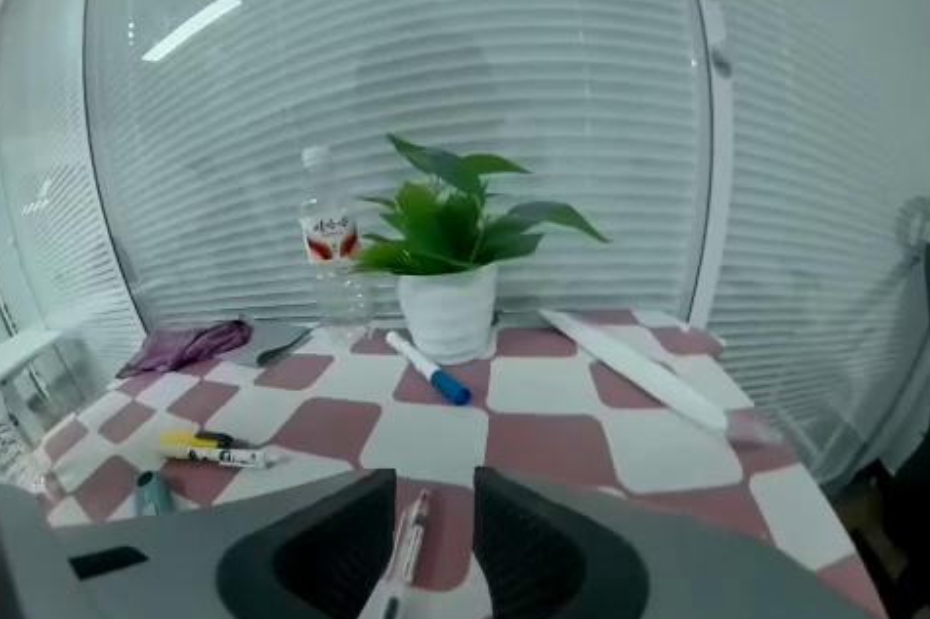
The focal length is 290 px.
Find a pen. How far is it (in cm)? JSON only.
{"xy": [397, 563], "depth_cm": 12.5}
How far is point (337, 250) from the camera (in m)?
0.303
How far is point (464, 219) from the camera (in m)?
0.244
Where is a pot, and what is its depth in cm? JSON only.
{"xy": [448, 313], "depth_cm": 25.8}
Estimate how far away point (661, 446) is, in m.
0.168
